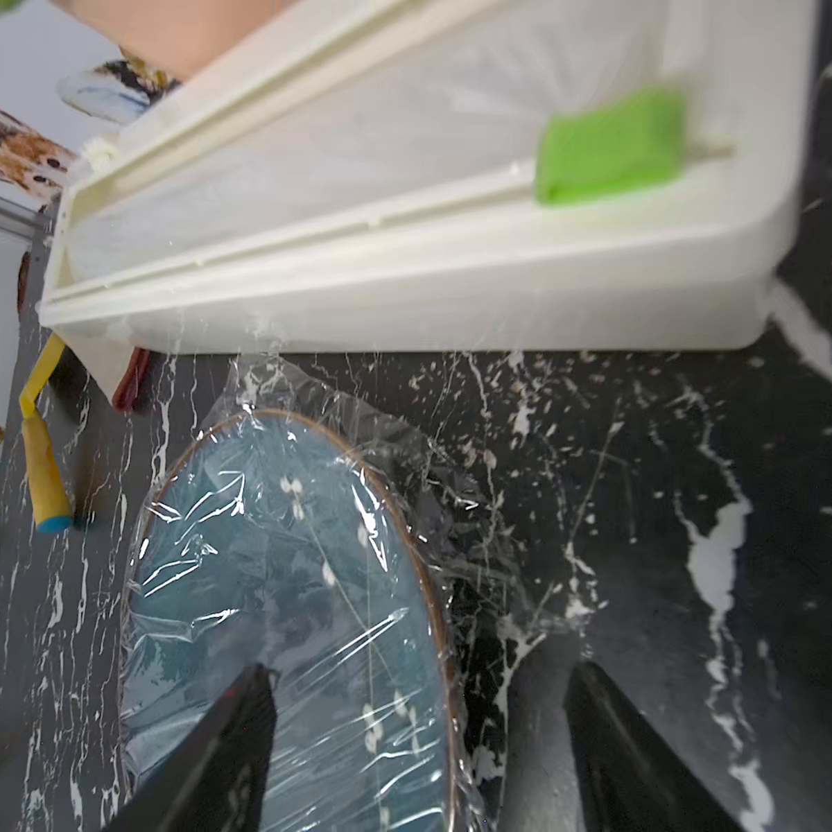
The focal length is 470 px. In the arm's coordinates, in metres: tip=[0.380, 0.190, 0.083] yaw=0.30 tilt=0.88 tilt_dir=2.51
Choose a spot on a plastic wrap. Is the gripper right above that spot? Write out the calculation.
Plastic wrap: pixel (410, 461)
Going straight down, the gripper lands at: (554, 629)
Error right in the image ≈ -0.058 m
Error up in the image ≈ 0.056 m
Image right, in the arm's axes = (cos(yaw), sin(yaw)) = (cos(0.30), sin(0.30)) = (0.955, 0.296)
Image up, in the arm's axes = (-sin(yaw), cos(yaw)) = (-0.296, 0.955)
Move = error right × image right + error up × image up = -0.058 × (0.955, 0.296) + 0.056 × (-0.296, 0.955) = (-0.072, 0.036) m
Target = tip + move = (0.380, 0.190) + (-0.072, 0.036) = (0.308, 0.226) m
Length of the move = √((-0.072)² + 0.036²) = 0.080 m
Lined up (within 0.02 m)? 0.080 ≥ 0.02, so no
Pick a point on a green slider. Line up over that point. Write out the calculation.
Green slider: pixel (604, 147)
Going straight down, the gripper lands at: (554, 629)
Error right in the image ≈ 0.047 m
Error up in the image ≈ 0.083 m
Image right, in the arm's axes = (cos(yaw), sin(yaw)) = (cos(0.30), sin(0.30)) = (0.955, 0.296)
Image up, in the arm's axes = (-sin(yaw), cos(yaw)) = (-0.296, 0.955)
Move = error right × image right + error up × image up = 0.047 × (0.955, 0.296) + 0.083 × (-0.296, 0.955) = (0.020, 0.093) m
Target = tip + move = (0.380, 0.190) + (0.020, 0.093) = (0.400, 0.283) m
Length of the move = √(0.020² + 0.093²) = 0.095 m
Lined up to begin with (within 0.02 m)? 0.095 ≥ 0.02, so no
